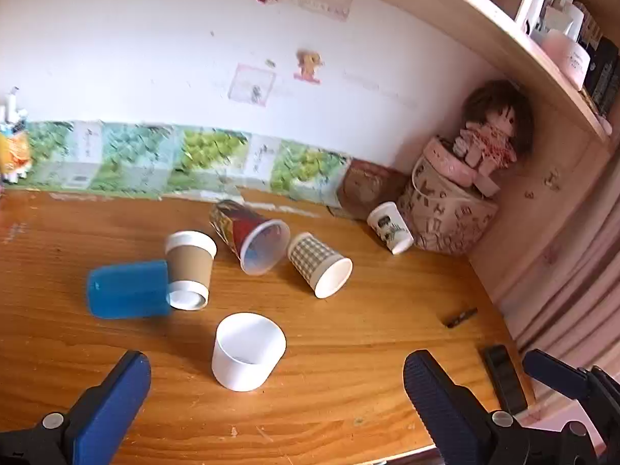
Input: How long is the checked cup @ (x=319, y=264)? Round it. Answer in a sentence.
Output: It's about 10 centimetres long.
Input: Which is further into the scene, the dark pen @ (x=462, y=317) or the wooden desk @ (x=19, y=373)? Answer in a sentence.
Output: The dark pen is deeper.
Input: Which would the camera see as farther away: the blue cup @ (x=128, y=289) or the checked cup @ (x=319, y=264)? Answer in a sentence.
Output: The checked cup is the farther one.
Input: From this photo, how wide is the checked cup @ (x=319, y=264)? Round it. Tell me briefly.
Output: 6 centimetres wide.
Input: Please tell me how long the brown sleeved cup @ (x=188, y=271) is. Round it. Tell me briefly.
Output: close to 10 centimetres
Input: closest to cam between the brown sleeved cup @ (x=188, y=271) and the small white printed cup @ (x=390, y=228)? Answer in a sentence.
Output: That's the brown sleeved cup.
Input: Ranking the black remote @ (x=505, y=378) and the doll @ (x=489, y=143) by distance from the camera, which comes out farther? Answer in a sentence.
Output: The farther one is the doll.
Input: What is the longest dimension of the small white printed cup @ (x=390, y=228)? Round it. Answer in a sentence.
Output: It's 10 centimetres long.
